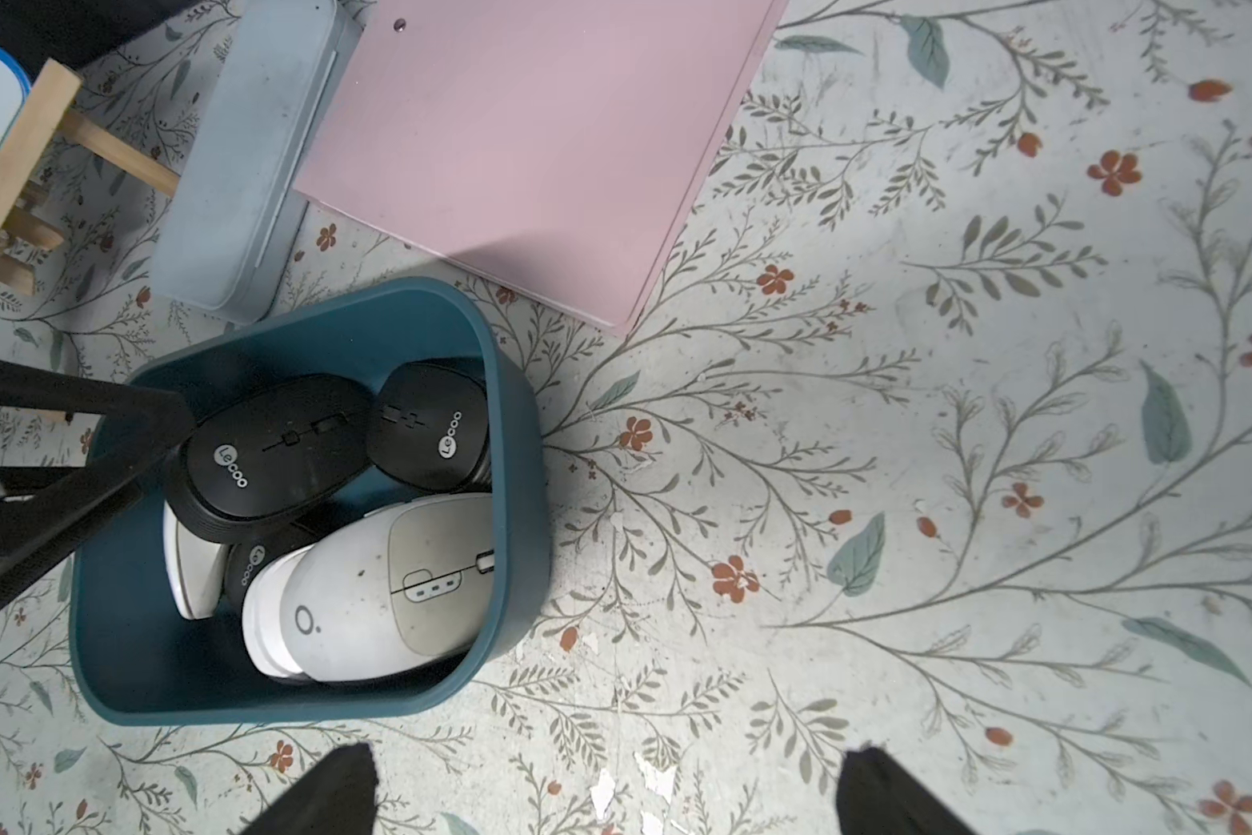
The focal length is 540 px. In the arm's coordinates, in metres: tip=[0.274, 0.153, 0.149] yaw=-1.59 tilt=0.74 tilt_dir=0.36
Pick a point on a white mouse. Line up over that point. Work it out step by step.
White mouse: at (382, 588)
Spot straight below the gripper: (723, 671)
Offset right in the picture ~ -0.120 m
Offset up in the picture ~ 0.030 m
Picture right, in the arm's axes = (cos(yaw), sin(yaw)) = (cos(-1.59), sin(-1.59)) = (-0.019, -1.000)
Picture up, in the arm's axes = (-sin(yaw), cos(yaw)) = (1.000, -0.019)
Move = offset right * picture right + offset up * picture up = -0.120 * (-0.019, -1.000) + 0.030 * (1.000, -0.019) = (0.032, 0.119) m
New position = tip + move = (0.274, 0.153) + (0.032, 0.119) = (0.306, 0.272) m
Distance to move = sqrt(0.032**2 + 0.119**2) = 0.123 m
Lined up to begin with (within 0.02 m)? 0.123 >= 0.02, so no
